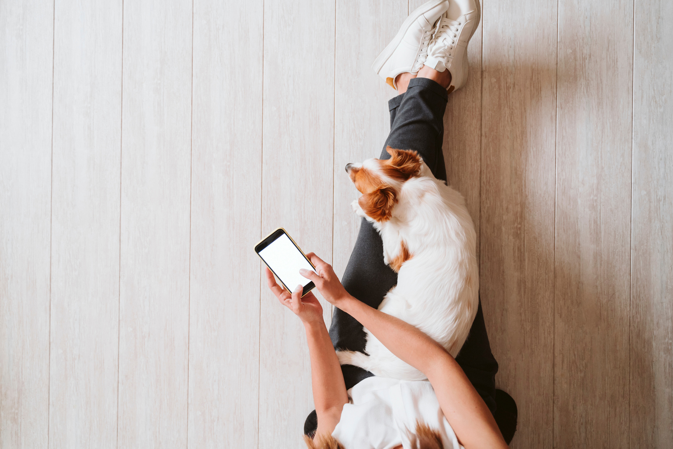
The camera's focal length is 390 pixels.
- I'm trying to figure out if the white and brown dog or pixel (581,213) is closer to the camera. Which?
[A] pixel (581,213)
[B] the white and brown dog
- [B] the white and brown dog
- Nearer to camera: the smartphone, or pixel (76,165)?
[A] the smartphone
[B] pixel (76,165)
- [A] the smartphone
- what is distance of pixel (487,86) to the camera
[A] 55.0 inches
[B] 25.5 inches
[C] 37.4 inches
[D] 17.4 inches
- [C] 37.4 inches
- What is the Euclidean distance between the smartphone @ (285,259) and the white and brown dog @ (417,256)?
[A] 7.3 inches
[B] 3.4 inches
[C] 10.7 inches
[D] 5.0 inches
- [C] 10.7 inches
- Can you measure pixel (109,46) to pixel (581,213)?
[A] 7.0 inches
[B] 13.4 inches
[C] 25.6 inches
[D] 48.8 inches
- [D] 48.8 inches
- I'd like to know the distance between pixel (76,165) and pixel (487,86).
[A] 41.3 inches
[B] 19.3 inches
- [A] 41.3 inches
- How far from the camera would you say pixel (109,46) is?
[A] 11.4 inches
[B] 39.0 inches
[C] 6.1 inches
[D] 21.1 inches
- [B] 39.0 inches
